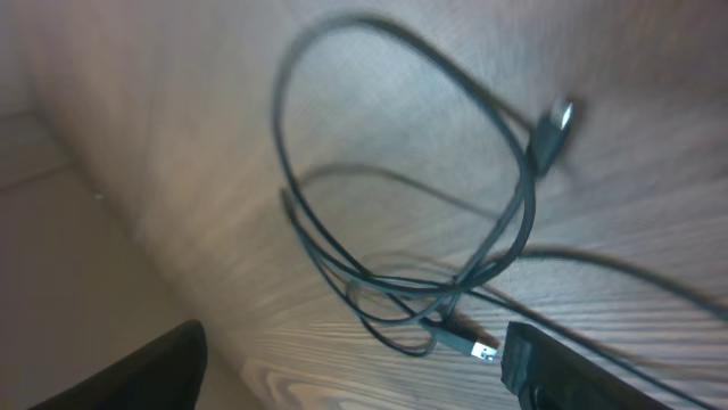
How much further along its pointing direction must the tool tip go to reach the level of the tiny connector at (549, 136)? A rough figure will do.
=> 0.07 m
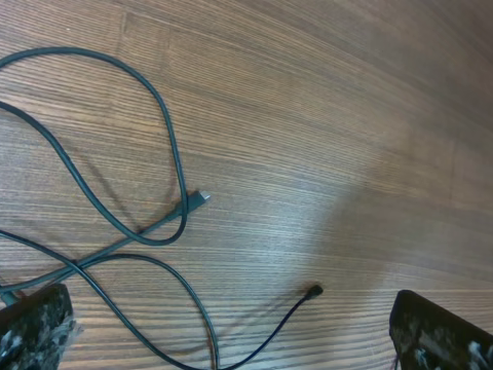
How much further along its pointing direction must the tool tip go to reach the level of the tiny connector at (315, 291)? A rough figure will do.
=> 0.19 m
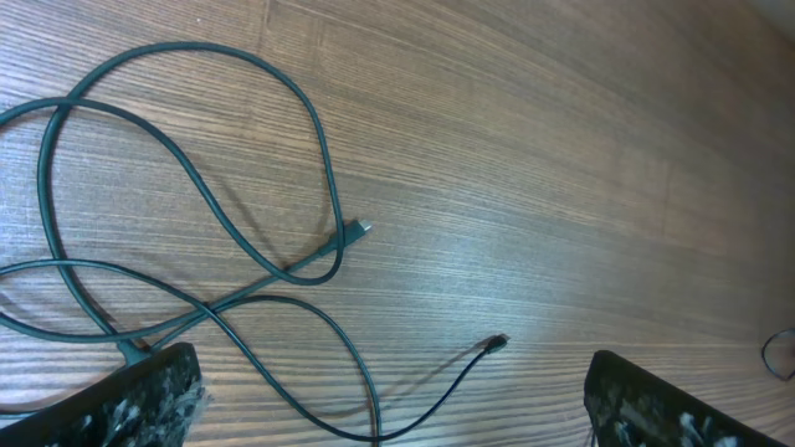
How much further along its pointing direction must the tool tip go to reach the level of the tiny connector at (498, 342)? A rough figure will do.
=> 0.20 m
